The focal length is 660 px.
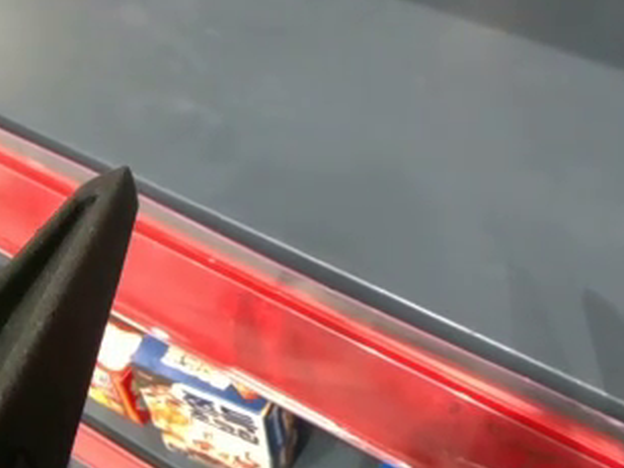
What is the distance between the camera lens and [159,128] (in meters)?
0.212

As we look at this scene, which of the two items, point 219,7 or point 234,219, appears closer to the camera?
point 234,219

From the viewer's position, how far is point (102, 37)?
0.786ft

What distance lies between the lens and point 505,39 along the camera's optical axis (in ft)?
0.748

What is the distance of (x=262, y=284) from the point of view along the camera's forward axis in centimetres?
18.1

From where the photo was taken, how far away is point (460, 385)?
0.518ft

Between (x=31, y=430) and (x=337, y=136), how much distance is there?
0.459 feet

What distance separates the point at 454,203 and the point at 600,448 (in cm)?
7.4

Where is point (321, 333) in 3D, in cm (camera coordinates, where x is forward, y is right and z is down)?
(17.6, 0.3, 2.6)

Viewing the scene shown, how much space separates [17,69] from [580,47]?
0.194 m

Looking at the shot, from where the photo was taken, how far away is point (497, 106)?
209 millimetres

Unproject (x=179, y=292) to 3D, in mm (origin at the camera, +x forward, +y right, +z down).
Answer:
(195, -38, 17)

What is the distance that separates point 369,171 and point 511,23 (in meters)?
0.086

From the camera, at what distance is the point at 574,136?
200 mm

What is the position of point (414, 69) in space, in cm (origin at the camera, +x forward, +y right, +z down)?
(22.1, 3.5, -5.6)

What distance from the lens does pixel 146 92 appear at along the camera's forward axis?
22.1cm

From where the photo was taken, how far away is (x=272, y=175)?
0.198 meters

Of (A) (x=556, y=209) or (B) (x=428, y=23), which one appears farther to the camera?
(B) (x=428, y=23)

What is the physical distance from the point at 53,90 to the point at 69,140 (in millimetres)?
25

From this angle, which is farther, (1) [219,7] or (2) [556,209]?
(1) [219,7]

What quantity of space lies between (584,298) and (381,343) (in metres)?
0.054
